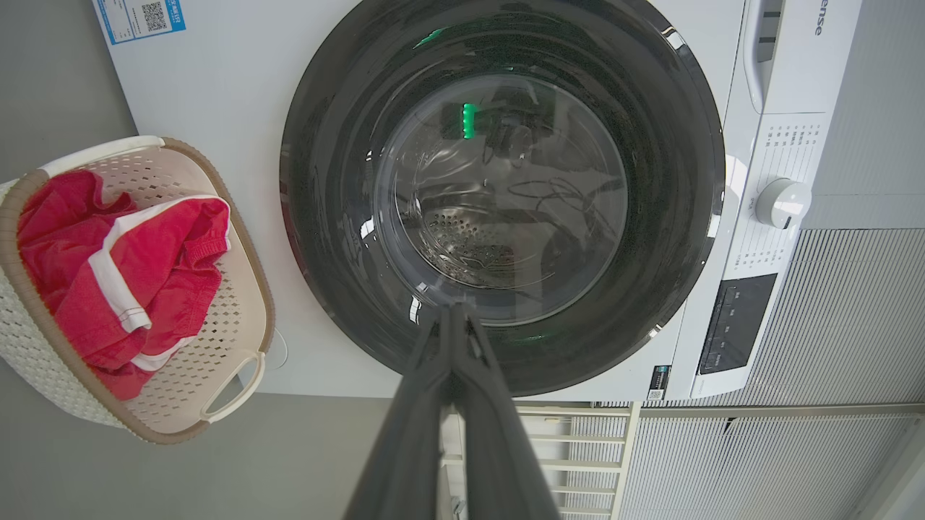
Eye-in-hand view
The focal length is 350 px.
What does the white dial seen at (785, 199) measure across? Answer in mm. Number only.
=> 57
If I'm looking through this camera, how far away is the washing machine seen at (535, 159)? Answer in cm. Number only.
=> 43.2
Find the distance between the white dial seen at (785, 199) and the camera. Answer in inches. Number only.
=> 16.1
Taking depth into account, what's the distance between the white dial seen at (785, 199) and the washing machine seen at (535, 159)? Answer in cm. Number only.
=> 30.6
